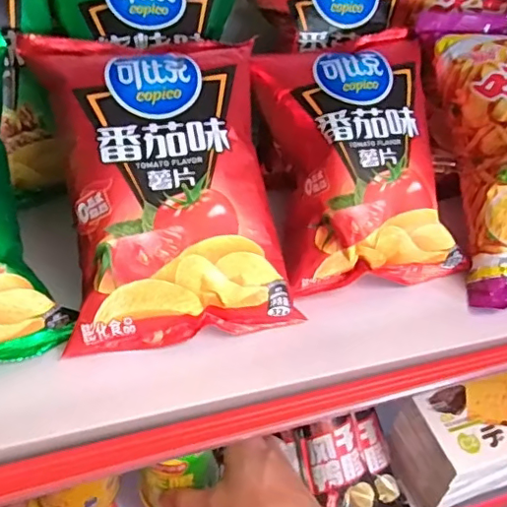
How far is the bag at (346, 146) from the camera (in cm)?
37.6
